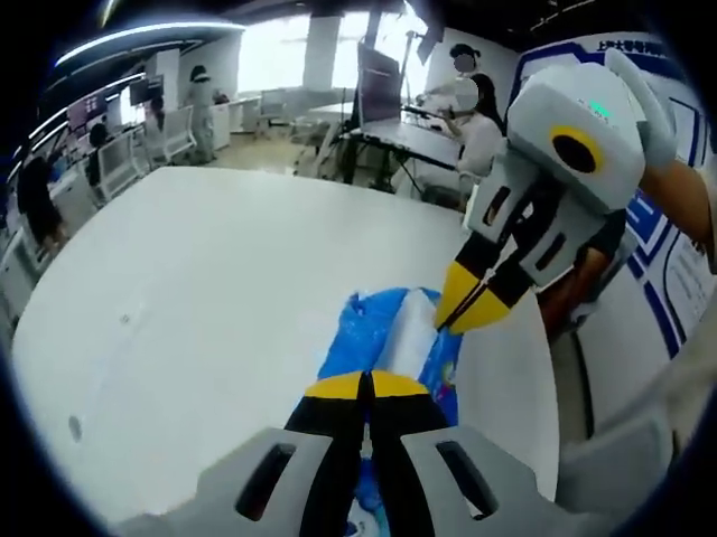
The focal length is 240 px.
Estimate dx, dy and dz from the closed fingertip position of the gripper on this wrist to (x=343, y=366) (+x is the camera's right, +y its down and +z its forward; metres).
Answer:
(-0.012, 0.011, 0.010)

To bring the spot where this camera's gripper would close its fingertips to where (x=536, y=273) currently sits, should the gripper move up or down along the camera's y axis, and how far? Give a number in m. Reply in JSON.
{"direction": "up", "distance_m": 0.046}

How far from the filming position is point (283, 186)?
0.49 meters

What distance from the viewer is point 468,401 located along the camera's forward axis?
0.684 feet

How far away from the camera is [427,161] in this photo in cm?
49.4

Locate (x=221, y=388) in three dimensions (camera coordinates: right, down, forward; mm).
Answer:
(-147, 124, 181)

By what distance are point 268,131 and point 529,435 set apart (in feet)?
15.40

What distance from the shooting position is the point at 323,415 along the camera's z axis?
0.07 m

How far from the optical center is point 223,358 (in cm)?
20.6

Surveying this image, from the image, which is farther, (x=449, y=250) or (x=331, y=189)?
(x=331, y=189)

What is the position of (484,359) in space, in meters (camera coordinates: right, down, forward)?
(0.143, 0.114, 0.248)

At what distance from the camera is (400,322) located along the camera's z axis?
154 mm

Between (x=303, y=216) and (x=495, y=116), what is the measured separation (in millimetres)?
1393

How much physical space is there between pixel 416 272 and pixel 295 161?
2782mm

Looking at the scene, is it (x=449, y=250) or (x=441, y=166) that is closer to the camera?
(x=449, y=250)

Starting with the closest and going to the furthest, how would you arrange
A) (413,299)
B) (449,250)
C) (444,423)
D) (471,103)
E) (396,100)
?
(444,423) → (413,299) → (449,250) → (396,100) → (471,103)

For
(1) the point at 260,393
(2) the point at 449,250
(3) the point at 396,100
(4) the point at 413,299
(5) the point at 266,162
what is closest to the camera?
(4) the point at 413,299

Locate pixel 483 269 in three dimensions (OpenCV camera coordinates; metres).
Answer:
(0.069, 0.002, 0.129)

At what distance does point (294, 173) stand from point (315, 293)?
2407 millimetres

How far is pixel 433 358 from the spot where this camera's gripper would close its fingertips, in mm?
44

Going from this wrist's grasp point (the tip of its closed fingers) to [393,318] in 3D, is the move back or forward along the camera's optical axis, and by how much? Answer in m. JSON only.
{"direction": "forward", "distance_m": 0.034}

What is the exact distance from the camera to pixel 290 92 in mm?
3192

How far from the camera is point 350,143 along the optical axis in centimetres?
66.0

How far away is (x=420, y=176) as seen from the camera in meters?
1.38

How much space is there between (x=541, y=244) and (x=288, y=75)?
497.8cm

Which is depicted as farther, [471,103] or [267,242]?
[471,103]

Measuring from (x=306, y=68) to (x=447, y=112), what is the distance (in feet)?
11.56
